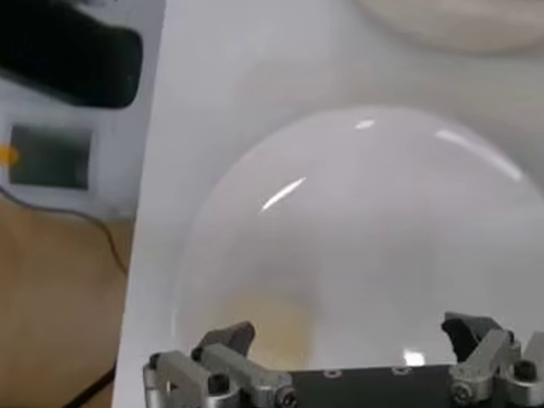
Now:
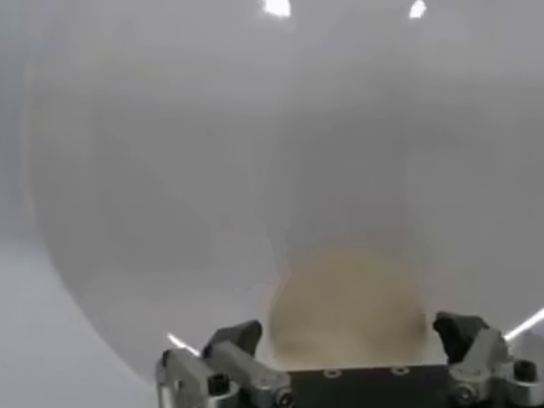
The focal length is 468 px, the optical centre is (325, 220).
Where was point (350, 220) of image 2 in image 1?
[381, 360]
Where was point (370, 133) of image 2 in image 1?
[396, 301]
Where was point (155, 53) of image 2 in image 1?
[256, 247]
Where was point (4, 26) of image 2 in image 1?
[161, 225]
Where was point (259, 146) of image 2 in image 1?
[321, 308]
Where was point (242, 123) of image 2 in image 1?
[311, 293]
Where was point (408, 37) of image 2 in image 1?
[422, 236]
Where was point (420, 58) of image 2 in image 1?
[430, 251]
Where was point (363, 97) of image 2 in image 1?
[391, 276]
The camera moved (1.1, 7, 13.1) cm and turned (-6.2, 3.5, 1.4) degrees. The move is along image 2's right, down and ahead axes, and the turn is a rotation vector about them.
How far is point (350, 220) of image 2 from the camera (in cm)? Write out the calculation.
Match in image 1: (381, 360)
Lens distortion: small
Without the rotation = (381, 360) rotated by (6.2, -3.5, -1.4) degrees = (354, 305)
Parallax in y = 305 - 220 = 85 px
Pixels from centre = 305 - 220 = 85 px
Depth = (focal length × move down - pixels from centre × move ahead) / parallax = (468 × 7 - 85 × 13.1) / 85 = (3276 - 1113.5) / 85 = 2162.5 / 85 = 25.4 cm
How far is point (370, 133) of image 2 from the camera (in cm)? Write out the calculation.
Match in image 1: (396, 301)
Lens distortion: small
Without the rotation = (396, 301) rotated by (6.2, -3.5, -1.4) degrees = (368, 248)
Parallax in y = 248 - 133 = 115 px
Pixels from centre = 248 - 220 = 28 px
Depth = (focal length × move down - pixels from centre × move ahead) / parallax = (468 × 7 - 28 × 13.1) / 115 = (3276 - 366.8) / 115 = 2909.2 / 115 = 25.3 cm
